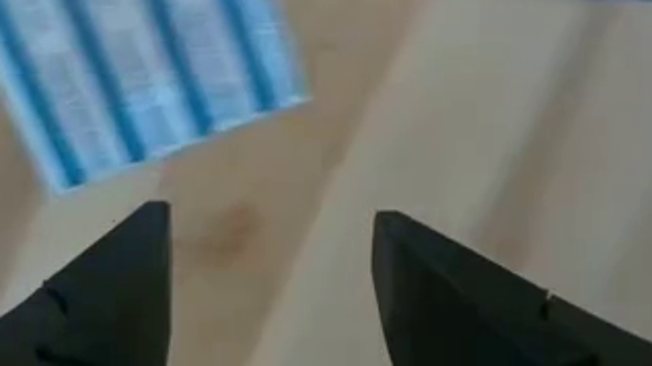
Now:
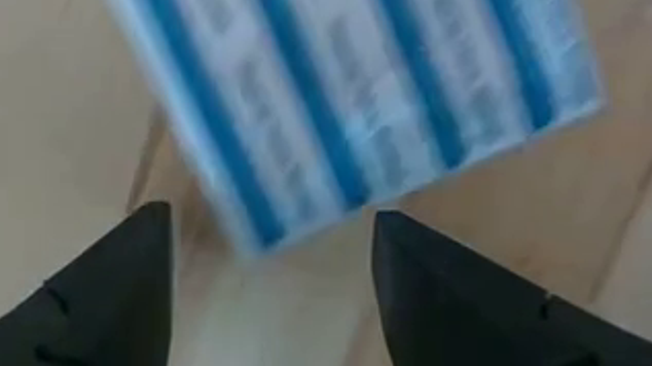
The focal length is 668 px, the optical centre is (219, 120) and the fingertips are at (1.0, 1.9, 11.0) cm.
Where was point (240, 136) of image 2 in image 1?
[54, 107]
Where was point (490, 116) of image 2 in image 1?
[230, 102]
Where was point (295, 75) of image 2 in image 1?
[94, 66]
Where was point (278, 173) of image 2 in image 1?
[81, 135]
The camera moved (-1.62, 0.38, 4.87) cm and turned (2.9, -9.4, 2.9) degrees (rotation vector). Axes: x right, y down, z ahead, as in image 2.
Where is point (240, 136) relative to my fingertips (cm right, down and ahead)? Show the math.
In image 1: (54, 107)
Lens distortion: small
Corrected for the turn = (54, 107) rotated by (-2.9, 9.4, -2.9) degrees = (167, 146)
Parallax in x = 167 − 240 = -73 px
Pixels from centre = 167 − 219 = -52 px
Depth = (focal length × move right − pixels from centre × move ahead) ÷ parallax = (668 × (-1.62) − (-52) × 4.87) ÷ (-73) = (-1082.16 − (-253.24)) ÷ (-73) = -828.92 ÷ (-73) = 11.4 cm
Right of the camera = (x − centre x) × depth ÷ focal length = (240 − 219) × 11.4 ÷ 668 = 0.4 cm
Down from the camera = (y − centre y) × depth ÷ focal length = (136 − 120) × 11.4 ÷ 668 = 0.3 cm
Offset = (right, down, depth) − fingertips = (0.4, 0.3, 11.4) − (1.0, 1.9, 11.0) = (-0.6, -1.6, 0.4) cm
Between the fingers? maybe
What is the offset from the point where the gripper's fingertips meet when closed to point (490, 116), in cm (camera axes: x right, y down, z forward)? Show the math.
In image 1: (230, 102)
Lens distortion: small
Corrected for the turn = (230, 102) rotated by (-2.9, 9.4, -2.9) degrees = (341, 133)
Parallax in x = 341 − 490 = -149 px
Pixels from centre = 341 − 219 = 122 px
Depth = (focal length × move right − pixels from centre × move ahead) ÷ parallax = (668 × (-1.62) − 122 × 4.87) ÷ (-149) = (-1082.16 − 594.14) ÷ (-149) = -1676.3 ÷ (-149) = 11.3 cm
Right of the camera = (x − centre x) × depth ÷ focal length = (490 − 219) × 11.3 ÷ 668 = 4.6 cm
Down from the camera = (y − centre y) × depth ÷ focal length = (116 − 120) × 11.3 ÷ 668 = -0.1 cm
Offset = (right, down, depth) − fingertips = (4.6, -0.1, 11.3) − (1.0, 1.9, 11.0) = (3.6, -2.0, 0.3) cm
Between the fingers? maybe
